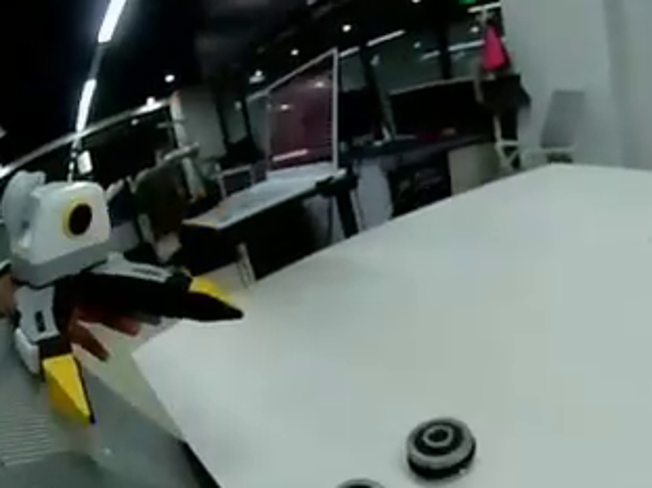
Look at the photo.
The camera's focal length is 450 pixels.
the point at (539, 118) vs the point at (621, 306) farther: The point at (539, 118)
less depth (the point at (437, 65) vs the point at (495, 174)): The point at (495, 174)
the point at (202, 453)–the point at (621, 306) distance: 0.41 m
the point at (221, 426) distance from viewpoint: 0.36 m
the point at (621, 74) vs the point at (202, 453) farther: The point at (621, 74)
